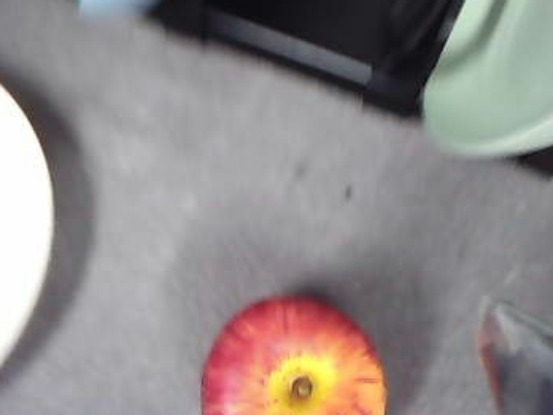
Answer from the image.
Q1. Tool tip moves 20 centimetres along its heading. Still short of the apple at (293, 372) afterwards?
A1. No.

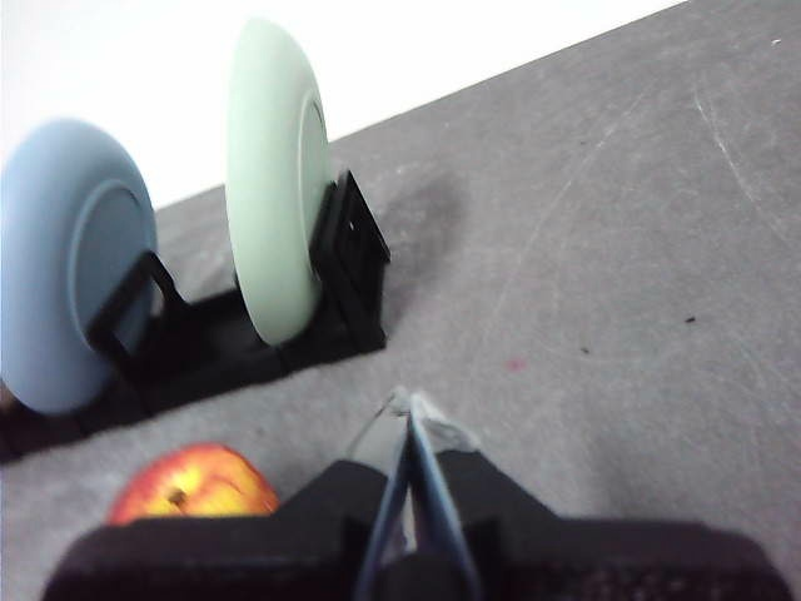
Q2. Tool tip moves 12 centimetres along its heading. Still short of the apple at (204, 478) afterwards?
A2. No.

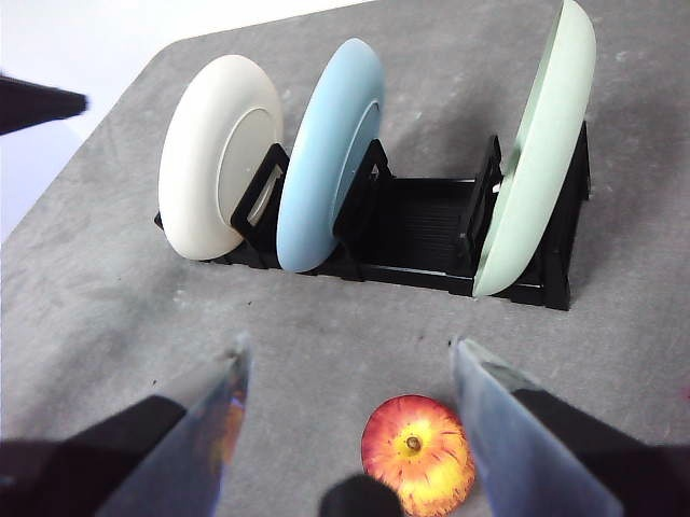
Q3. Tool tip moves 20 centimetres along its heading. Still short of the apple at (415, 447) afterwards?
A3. No.

